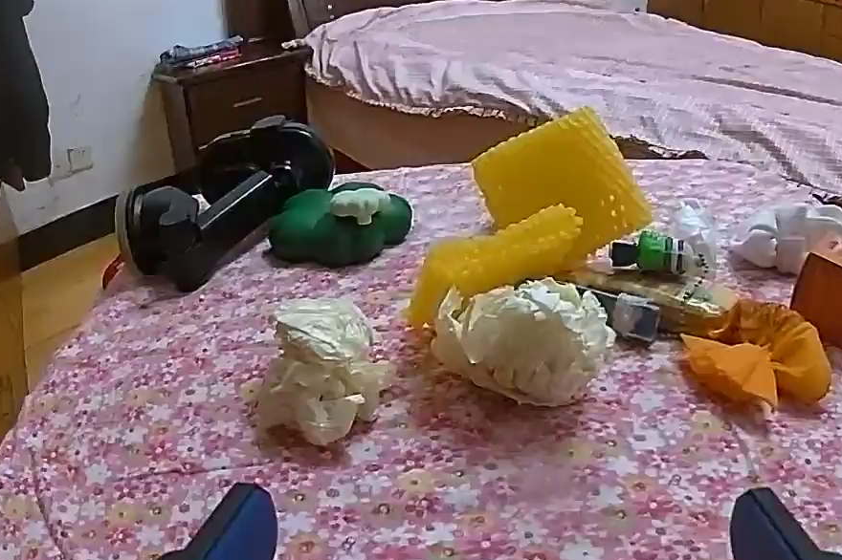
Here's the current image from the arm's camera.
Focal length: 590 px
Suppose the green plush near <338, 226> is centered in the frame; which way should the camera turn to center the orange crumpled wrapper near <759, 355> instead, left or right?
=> right
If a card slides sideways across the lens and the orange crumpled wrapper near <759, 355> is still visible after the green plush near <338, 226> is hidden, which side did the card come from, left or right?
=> left
